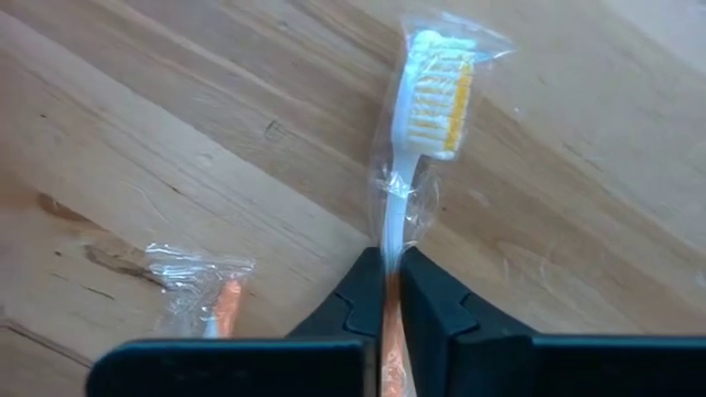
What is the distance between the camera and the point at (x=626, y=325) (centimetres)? 10.5 centimeters
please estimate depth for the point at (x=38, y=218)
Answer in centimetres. 11.1 centimeters
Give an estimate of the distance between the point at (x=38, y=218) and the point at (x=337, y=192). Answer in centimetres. 9.5 centimeters
